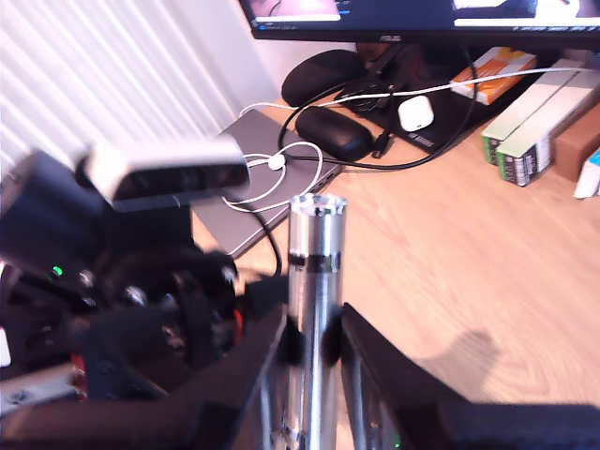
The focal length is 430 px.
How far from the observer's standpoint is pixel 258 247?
629 mm

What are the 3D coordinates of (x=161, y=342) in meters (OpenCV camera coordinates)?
(-0.056, 0.046, 0.168)

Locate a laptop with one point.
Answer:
(254,178)

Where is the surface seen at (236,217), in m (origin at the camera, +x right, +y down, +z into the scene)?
(-0.109, -0.013, 0.677)

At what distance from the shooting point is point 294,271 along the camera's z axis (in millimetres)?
117

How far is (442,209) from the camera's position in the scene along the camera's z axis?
0.54 metres

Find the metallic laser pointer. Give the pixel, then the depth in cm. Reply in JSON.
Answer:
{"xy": [315, 271], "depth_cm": 11.5}

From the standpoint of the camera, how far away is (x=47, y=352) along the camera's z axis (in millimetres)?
180

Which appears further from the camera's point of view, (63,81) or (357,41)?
(63,81)

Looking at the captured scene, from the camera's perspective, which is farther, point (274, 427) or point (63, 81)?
point (63, 81)

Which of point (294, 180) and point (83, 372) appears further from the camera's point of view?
point (294, 180)

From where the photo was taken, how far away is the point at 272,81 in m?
0.96

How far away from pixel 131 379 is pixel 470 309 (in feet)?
1.17

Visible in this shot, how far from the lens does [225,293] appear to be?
21.7 cm

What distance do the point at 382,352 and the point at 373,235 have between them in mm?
464

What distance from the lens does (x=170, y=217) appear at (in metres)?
0.23

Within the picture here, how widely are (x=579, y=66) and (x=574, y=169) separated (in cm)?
15.2

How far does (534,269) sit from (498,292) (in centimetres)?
4.4

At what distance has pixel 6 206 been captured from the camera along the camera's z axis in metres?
0.20
